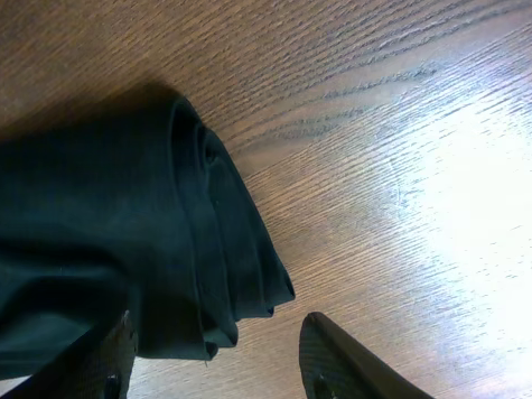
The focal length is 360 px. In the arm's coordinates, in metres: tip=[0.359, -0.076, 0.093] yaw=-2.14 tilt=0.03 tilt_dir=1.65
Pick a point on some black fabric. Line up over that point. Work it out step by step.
Black fabric: at (89, 221)
Where the gripper would land: (222, 190)
Gap right in the picture ~ -0.065 m
Gap up in the picture ~ -0.015 m
Picture right, in the arm's axes = (cos(yaw), sin(yaw)) = (cos(-2.14), sin(-2.14)) = (-0.539, -0.842)
Picture up, in the arm's axes = (-sin(yaw), cos(yaw)) = (0.842, -0.539)
Move = gap right * picture right + gap up * picture up = -0.065 * (-0.539, -0.842) + (-0.015) * (0.842, -0.539) = (0.022, 0.063) m
Target = tip + move = (0.359, -0.076) + (0.022, 0.063) = (0.381, -0.013) m
Length of the move = sqrt(0.022**2 + 0.063**2) = 0.067 m
Already lined up (within 0.02 m)? 0.067 >= 0.02, so no
